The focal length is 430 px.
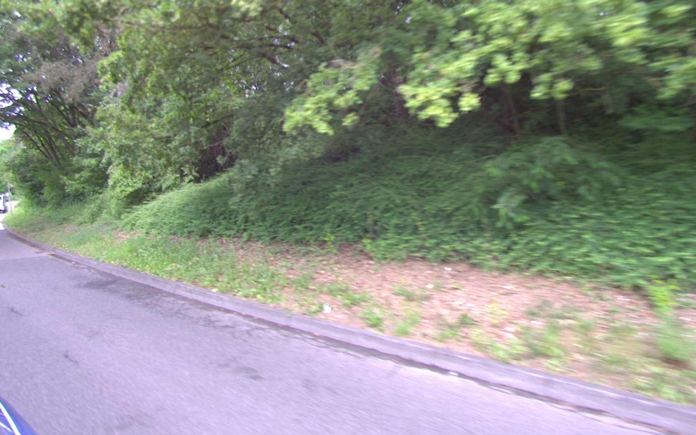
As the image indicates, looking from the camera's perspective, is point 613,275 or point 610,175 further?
point 610,175

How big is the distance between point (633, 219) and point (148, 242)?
1001 centimetres

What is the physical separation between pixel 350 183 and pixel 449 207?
8.12 feet

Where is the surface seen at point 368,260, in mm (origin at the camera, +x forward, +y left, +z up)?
(6552, -305, -632)

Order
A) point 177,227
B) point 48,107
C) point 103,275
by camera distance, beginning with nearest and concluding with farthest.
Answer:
1. point 103,275
2. point 177,227
3. point 48,107

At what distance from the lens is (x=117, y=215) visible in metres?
14.3

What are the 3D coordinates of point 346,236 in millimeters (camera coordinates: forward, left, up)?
(7255, 20, -307)

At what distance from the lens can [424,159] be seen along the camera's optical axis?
7647 mm

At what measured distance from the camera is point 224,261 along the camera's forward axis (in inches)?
313

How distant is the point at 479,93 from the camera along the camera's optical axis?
13.7ft

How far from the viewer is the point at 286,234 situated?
8.13 metres

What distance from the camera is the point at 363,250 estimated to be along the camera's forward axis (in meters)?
6.80

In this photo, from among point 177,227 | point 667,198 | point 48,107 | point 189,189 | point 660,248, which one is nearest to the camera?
point 660,248

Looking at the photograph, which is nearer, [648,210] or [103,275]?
[648,210]

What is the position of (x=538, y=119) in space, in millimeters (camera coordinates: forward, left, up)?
(7404, -3301, 1651)

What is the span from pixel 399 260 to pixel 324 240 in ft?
5.74

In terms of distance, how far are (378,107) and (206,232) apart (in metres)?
5.04

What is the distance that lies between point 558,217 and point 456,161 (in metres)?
2.55

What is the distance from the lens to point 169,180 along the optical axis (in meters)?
13.1

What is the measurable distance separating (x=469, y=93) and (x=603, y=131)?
186 inches

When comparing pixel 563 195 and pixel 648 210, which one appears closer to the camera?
pixel 648 210

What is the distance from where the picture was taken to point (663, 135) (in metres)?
5.60

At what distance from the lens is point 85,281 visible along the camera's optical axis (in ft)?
28.7
